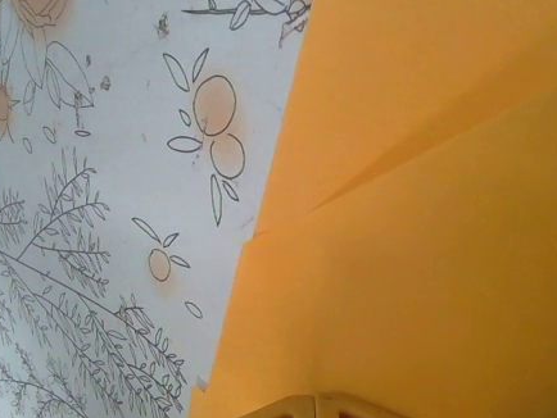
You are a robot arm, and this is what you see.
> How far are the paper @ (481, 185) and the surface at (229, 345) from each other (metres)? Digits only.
0.063
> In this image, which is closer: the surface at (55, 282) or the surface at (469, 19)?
surface at (469, 19)
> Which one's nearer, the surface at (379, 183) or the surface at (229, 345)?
surface at (379, 183)
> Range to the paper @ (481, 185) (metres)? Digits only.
0.064
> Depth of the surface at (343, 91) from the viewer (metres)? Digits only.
0.079
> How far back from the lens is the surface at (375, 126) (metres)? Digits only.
0.075
